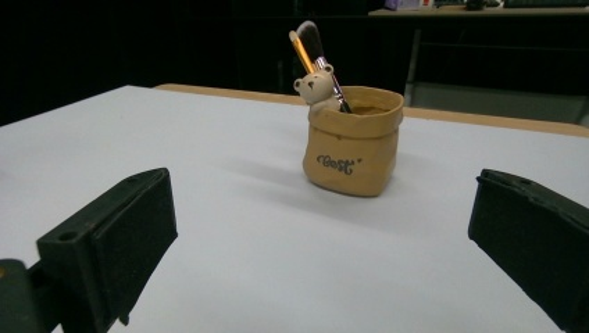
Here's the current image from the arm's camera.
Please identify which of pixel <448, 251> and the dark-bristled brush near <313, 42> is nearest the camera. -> Pixel <448, 251>
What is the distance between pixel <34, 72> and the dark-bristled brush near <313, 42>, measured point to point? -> 120.3 cm
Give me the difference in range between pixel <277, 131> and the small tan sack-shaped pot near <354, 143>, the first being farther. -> 16.7 cm
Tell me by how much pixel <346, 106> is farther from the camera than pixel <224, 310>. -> 7.5 cm
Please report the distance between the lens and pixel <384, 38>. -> 169.2 cm
